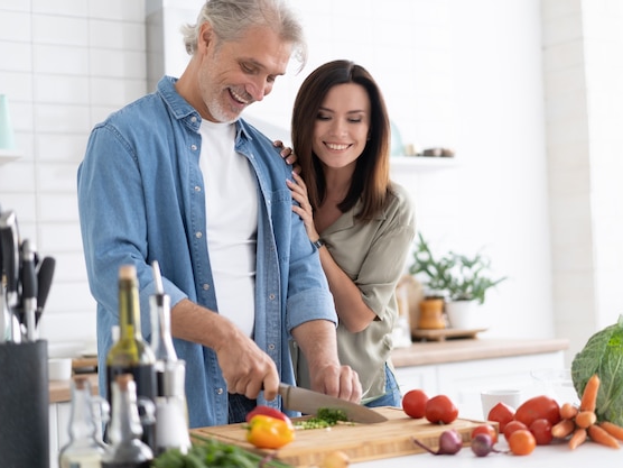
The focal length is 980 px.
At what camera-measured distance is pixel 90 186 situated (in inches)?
75.6

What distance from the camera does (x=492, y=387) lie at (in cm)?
375

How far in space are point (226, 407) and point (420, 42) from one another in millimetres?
2671

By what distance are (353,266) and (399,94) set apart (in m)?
1.84

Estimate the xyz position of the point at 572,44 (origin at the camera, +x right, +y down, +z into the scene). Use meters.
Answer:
(1.24, -0.90, 4.64)

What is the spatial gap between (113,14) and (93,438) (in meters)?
2.64

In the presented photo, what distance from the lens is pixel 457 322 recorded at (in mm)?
4234

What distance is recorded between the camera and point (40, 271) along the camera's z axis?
1.49m

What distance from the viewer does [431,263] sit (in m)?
4.25

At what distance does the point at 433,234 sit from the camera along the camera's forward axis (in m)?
4.43

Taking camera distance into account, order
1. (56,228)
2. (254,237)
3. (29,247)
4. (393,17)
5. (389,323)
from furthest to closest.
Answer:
(393,17), (56,228), (389,323), (254,237), (29,247)

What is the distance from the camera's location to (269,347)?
210 cm

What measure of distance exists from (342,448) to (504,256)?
10.5 feet

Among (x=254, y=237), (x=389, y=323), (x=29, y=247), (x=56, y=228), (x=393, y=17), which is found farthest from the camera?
(x=393, y=17)

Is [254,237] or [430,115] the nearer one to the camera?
[254,237]

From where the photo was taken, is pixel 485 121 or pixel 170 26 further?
pixel 485 121

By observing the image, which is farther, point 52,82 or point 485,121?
point 485,121

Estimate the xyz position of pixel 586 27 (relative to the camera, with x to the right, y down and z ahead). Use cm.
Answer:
(129, -97, 458)

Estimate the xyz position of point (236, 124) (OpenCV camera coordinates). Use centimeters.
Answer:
(-17, -24, 218)

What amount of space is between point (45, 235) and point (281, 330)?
168 cm

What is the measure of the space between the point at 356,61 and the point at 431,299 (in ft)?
3.52

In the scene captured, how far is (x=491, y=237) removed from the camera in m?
4.62

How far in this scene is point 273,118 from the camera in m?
3.83
